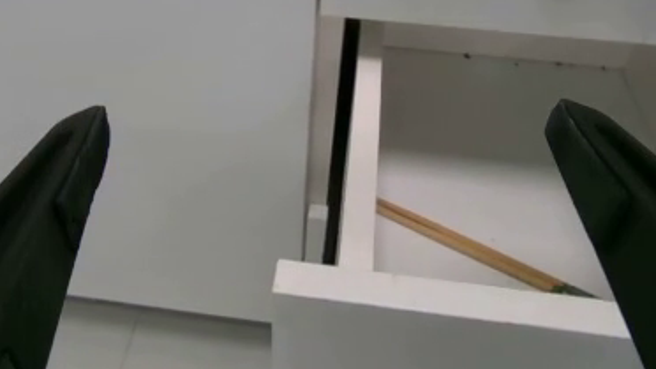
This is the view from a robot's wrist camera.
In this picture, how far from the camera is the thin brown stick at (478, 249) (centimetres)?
about 49.2 centimetres
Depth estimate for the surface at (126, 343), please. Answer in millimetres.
about 724 millimetres
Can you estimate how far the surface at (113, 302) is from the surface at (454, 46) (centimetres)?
about 54.0 centimetres
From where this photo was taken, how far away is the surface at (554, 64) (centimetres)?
about 67.0 centimetres
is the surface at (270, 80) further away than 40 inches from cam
no
